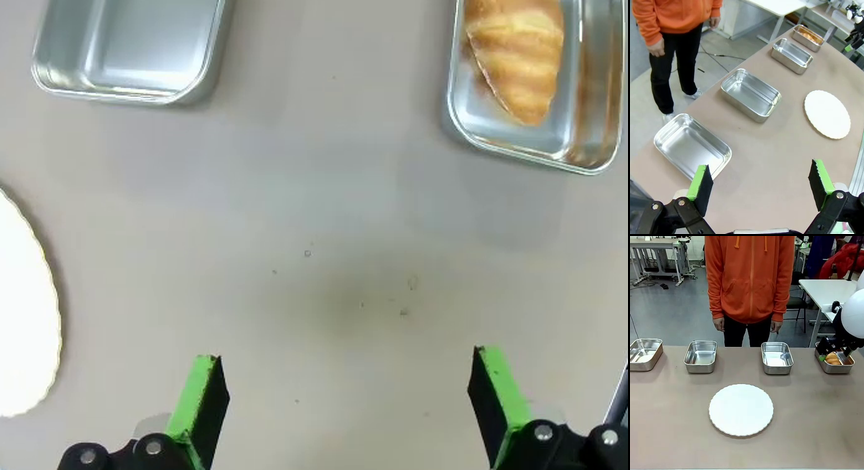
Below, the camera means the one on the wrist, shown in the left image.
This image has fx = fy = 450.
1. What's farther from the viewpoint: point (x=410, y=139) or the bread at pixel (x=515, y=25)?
point (x=410, y=139)
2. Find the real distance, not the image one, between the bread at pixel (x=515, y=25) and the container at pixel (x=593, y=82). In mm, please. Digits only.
85
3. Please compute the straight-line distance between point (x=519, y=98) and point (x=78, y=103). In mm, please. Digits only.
312
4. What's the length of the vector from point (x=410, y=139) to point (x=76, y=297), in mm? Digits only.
278
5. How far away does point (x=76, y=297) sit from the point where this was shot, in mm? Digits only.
316
